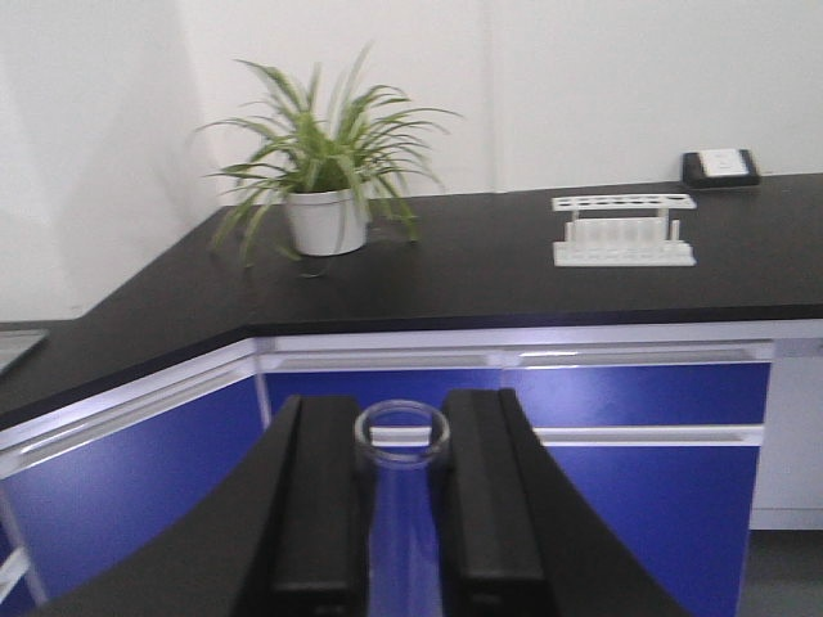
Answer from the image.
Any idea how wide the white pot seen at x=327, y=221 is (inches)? 5.6 in
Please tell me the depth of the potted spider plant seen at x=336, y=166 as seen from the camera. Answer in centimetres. 115.4 cm
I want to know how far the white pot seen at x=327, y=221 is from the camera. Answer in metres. 1.181 m
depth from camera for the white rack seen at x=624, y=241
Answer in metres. 1.078 m
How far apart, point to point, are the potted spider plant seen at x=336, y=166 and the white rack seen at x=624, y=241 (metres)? 0.520 m
